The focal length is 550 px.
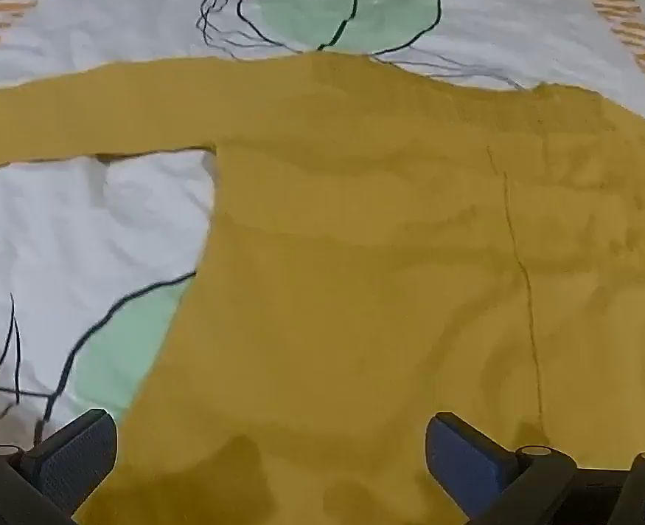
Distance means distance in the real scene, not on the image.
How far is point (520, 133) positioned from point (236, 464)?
331 millimetres

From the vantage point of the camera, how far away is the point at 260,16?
0.540 meters

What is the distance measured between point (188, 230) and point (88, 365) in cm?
10.3

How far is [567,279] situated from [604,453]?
11.2 cm

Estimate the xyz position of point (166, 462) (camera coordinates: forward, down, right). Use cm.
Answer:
(22.4, 8.8, -6.8)

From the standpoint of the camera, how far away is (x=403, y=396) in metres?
0.258

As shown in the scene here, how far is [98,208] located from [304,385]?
17.2 centimetres

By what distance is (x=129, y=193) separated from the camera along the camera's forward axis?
0.335m

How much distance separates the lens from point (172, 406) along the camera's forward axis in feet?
0.797

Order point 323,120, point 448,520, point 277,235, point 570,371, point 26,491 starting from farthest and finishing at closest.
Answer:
1. point 323,120
2. point 277,235
3. point 570,371
4. point 448,520
5. point 26,491

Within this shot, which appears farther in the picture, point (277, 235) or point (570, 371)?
point (277, 235)

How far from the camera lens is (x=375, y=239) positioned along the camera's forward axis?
32.5cm

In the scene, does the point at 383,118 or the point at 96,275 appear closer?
the point at 96,275

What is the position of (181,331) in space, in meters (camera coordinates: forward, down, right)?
(0.270, 0.034, -0.071)

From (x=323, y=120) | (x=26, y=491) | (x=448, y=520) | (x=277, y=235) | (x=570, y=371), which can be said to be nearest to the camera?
(x=26, y=491)

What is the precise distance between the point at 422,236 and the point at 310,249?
0.070 meters

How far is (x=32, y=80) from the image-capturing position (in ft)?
1.392

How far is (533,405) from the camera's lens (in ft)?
0.843

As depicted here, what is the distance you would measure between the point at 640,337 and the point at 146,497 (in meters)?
0.283

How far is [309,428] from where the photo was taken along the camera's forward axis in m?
0.243

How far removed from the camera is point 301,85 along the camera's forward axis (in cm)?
43.6

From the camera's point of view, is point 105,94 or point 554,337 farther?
point 105,94

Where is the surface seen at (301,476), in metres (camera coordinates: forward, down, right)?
(0.227, 0.093, -0.008)
